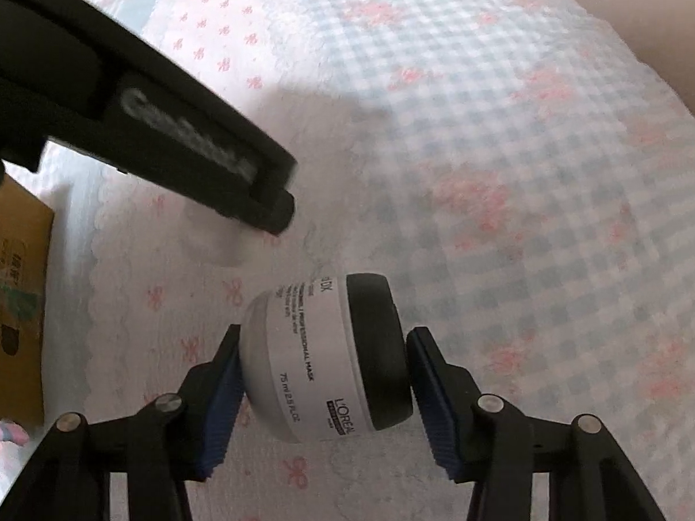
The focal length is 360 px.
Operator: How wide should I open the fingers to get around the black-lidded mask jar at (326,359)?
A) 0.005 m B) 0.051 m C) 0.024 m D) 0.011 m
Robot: B
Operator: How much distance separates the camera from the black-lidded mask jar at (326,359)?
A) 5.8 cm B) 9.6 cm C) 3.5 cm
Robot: B
